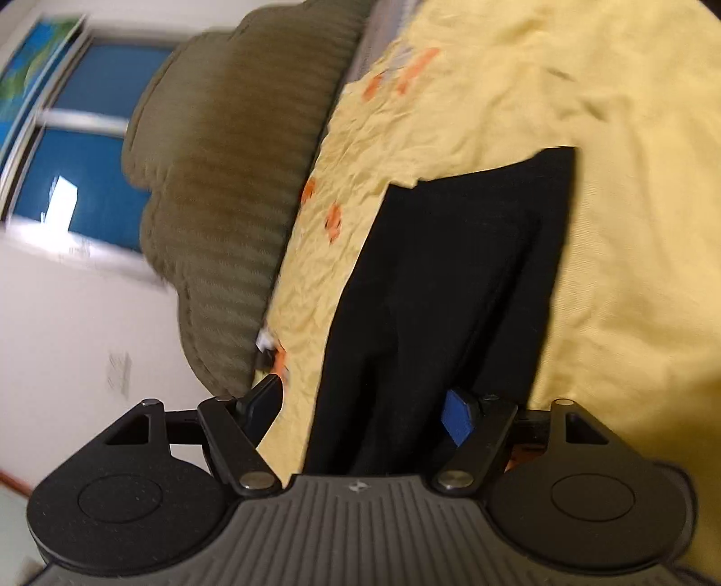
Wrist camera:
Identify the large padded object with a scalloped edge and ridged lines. It is the headboard of a bed.
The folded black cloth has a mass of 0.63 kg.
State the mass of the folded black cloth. The folded black cloth has a mass of 0.63 kg.
How far away does pixel (636, 367) sit from the point where this was shot? Measure in centimetres. 7.0
Please report the distance between the lens and the bedspread at (631, 226). Measure in centimetres. 7.8
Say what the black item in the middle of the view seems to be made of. Soft black fabric
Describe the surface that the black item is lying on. It is lying on a bed covered with a yellow spread that has orange patterns.
